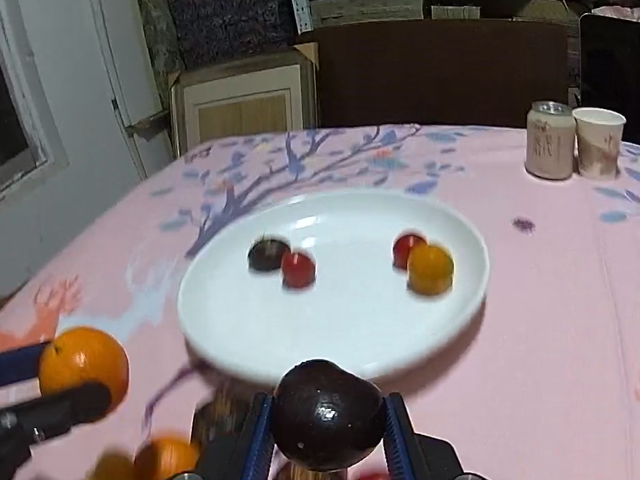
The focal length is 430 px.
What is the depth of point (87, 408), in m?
0.15
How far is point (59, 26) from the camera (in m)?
1.04
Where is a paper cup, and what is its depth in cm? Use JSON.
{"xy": [596, 125], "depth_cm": 41.0}
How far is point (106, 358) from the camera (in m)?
0.17
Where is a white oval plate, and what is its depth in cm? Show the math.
Location: (359, 317)
Edges: (177, 296), (488, 275)
Apparent size = √((488 − 177)² + (296 − 275)²) = 312 px
True size ≈ 25.0 cm
Depth = focal length × true size / apparent size = 430 × 25.0 / 312 = 34.5 cm
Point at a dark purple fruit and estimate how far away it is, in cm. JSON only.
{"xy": [325, 414], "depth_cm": 10.5}
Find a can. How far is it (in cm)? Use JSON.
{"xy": [551, 125], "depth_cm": 43.1}
